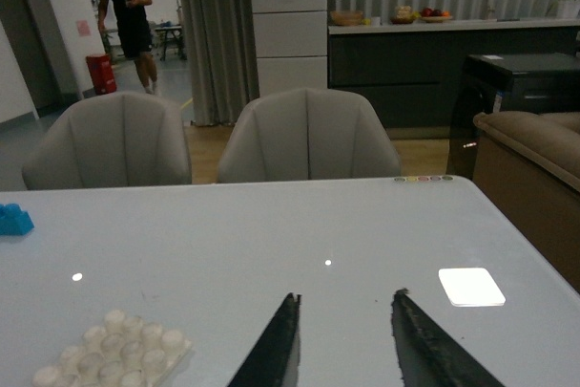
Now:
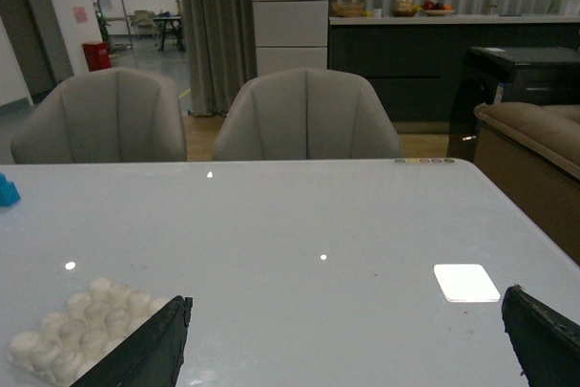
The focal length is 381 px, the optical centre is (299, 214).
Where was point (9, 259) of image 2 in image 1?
[26, 290]
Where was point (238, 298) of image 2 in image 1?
[245, 327]
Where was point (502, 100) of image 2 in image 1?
[500, 109]
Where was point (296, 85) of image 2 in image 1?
[296, 105]
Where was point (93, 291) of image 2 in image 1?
[109, 324]
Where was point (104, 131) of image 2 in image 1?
[111, 154]
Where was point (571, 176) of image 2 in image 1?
[569, 186]
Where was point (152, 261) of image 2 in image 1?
[162, 289]
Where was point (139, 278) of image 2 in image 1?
[151, 307]
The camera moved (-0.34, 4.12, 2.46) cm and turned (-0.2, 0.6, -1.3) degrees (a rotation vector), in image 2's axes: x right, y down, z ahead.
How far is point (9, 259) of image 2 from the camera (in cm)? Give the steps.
Match in image 1: (26, 290)
Lens distortion: small
Without the rotation = (26, 290) rotated by (0.2, -0.6, 1.3) degrees = (18, 283)
Disparity in y = 283 - 259 = 24 px
Pixels from centre = 283 - 214 = 69 px
Depth = (focal length * move down - pixels from centre * move ahead) / disparity = (381 * 4.12 - 69 * 2.46) / 24 = (1569.72 - 169.74) / 24 = 1399.98 / 24 = 58.3 cm
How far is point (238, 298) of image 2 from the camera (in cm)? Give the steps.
Match in image 1: (245, 327)
Lens distortion: small
Without the rotation = (245, 327) rotated by (0.2, -0.6, 1.3) degrees = (238, 324)
Disparity in y = 324 - 298 = 26 px
Pixels from centre = 324 - 214 = 110 px
Depth = (focal length * move down - pixels from centre * move ahead) / disparity = (381 * 4.12 - 110 * 2.46) / 26 = (1569.72 - 270.6) / 26 = 1299.12 / 26 = 50.0 cm
